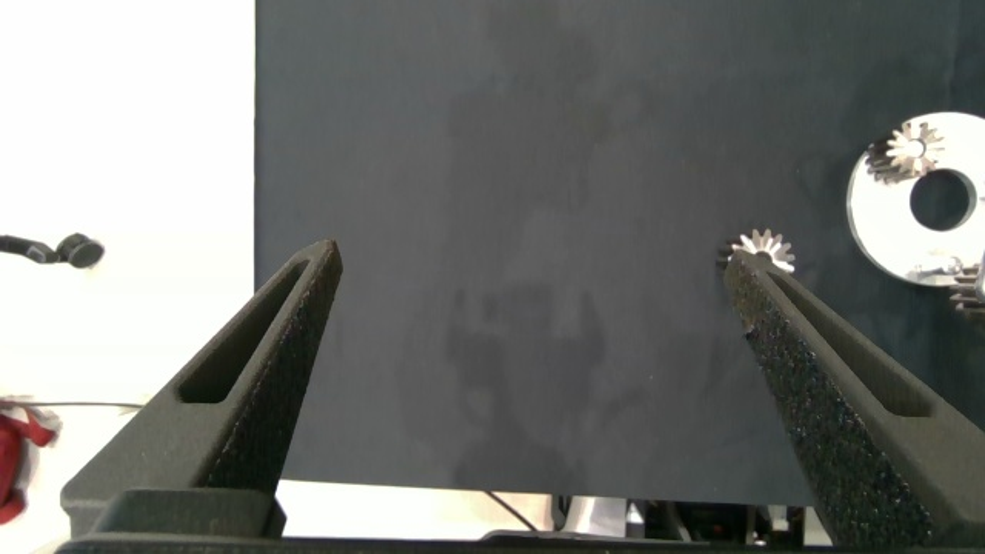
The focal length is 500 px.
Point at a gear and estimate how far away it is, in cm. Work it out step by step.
Pixel: (904, 154)
Edges: (892, 134), (918, 176)
Size in the image = sqrt((918 - 892)^2 + (176 - 134)^2) = 49 px
True size: about 3.8 cm
Distance = focal length * true size / size in the image = 500 * 3.8 / 49 = 38.8 cm
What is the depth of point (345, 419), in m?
0.45
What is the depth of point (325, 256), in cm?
11.4
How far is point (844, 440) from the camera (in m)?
0.08
